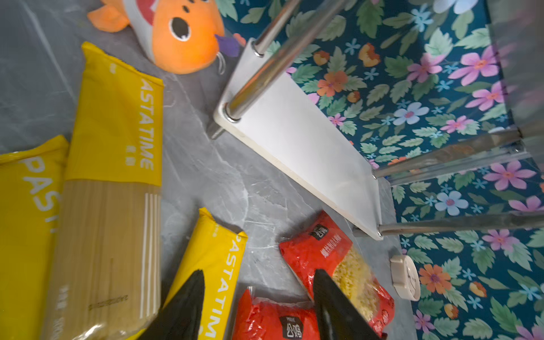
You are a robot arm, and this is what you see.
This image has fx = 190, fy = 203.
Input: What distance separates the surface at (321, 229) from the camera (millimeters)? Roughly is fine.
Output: 369
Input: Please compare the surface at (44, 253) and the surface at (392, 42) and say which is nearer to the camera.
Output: surface at (44, 253)
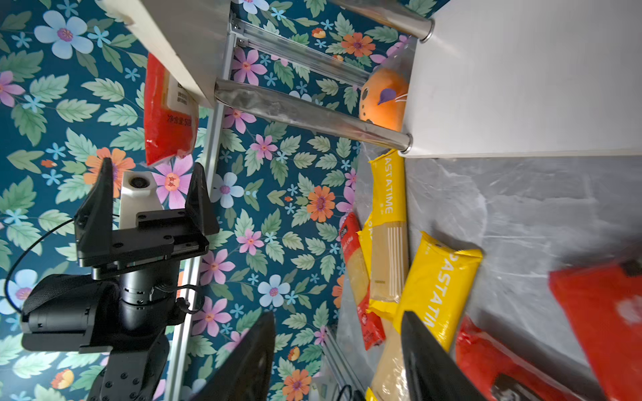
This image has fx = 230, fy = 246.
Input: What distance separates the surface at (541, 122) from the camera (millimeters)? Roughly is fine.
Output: 190
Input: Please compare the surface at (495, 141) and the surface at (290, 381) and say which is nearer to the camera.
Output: surface at (495, 141)
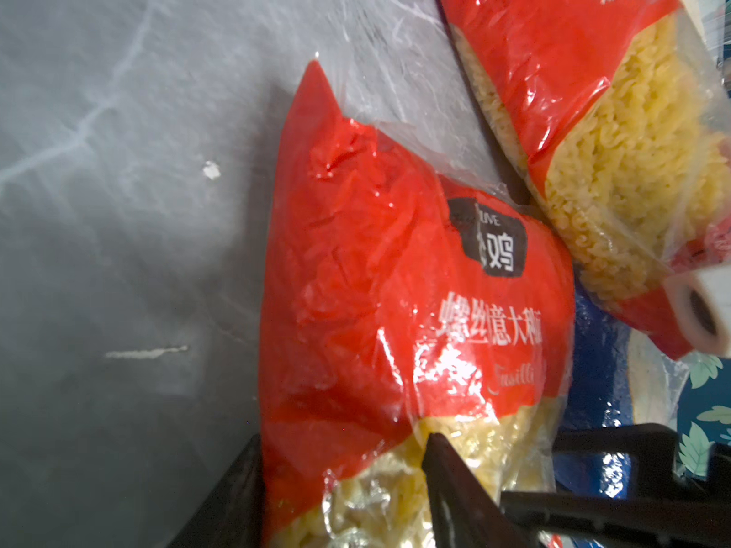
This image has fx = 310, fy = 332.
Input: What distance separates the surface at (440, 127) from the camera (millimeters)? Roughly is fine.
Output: 154
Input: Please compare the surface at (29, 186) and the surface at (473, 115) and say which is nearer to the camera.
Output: surface at (29, 186)
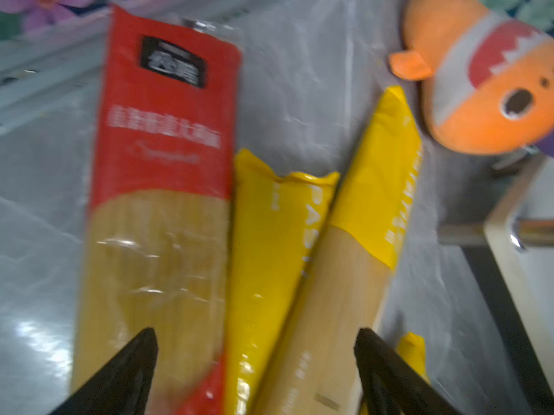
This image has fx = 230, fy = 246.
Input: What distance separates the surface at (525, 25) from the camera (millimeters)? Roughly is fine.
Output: 226
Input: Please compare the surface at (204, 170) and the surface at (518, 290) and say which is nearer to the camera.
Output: surface at (204, 170)
